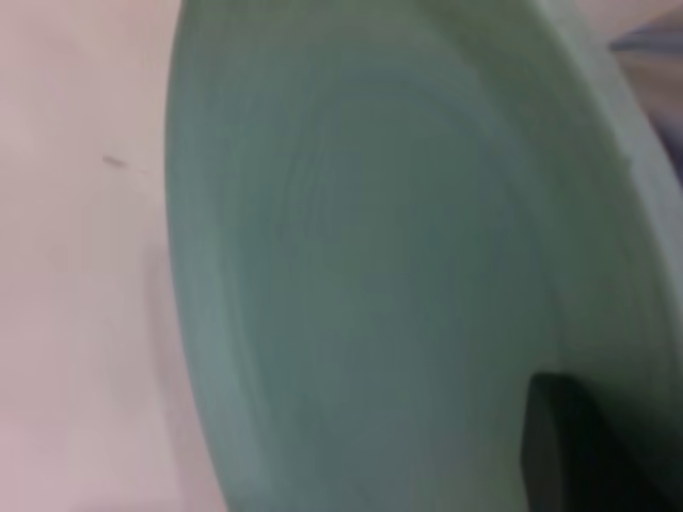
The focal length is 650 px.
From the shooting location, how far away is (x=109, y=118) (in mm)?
384

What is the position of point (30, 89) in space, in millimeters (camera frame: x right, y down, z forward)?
(-174, -98, 374)

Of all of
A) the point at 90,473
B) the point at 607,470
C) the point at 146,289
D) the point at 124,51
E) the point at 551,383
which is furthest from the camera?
the point at 124,51

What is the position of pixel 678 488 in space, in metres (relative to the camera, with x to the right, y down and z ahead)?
(0.053, 0.035, 0.101)

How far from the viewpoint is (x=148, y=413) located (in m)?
0.34

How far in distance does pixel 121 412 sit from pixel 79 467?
32mm

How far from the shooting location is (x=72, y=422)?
0.33 metres

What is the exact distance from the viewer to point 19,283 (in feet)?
1.10

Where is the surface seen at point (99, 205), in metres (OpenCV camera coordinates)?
(-0.132, -0.031, 0.365)

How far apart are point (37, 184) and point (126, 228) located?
52 mm

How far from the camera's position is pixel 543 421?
0.11 m

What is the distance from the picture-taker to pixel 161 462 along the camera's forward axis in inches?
13.15

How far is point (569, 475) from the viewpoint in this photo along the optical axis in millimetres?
90

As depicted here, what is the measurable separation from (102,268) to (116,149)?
7.3 cm

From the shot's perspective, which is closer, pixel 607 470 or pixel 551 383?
pixel 607 470

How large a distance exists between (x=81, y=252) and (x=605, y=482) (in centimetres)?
31.8

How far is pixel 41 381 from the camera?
0.33 m

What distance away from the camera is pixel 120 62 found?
0.40 m

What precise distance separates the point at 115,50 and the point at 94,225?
0.383ft

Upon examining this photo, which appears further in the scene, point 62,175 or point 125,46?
point 125,46

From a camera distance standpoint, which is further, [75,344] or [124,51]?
[124,51]

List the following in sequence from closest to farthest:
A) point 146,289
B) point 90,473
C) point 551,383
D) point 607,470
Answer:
point 607,470
point 551,383
point 90,473
point 146,289

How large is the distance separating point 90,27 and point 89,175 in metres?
0.10
